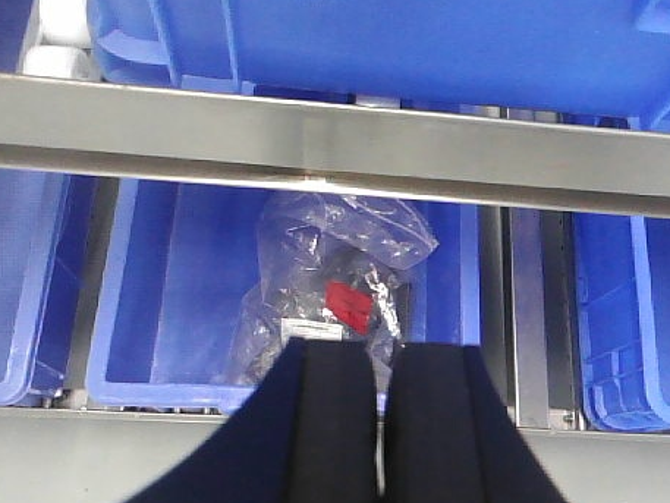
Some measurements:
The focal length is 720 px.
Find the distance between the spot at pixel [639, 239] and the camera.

approx. 29.1 in

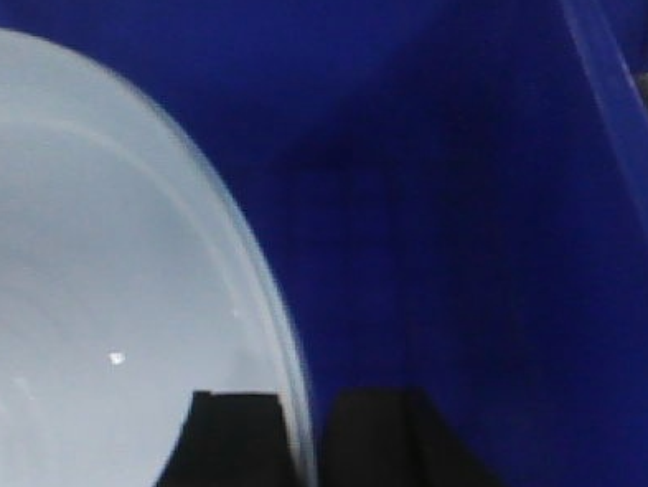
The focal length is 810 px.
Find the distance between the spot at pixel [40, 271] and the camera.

approx. 5.9 in

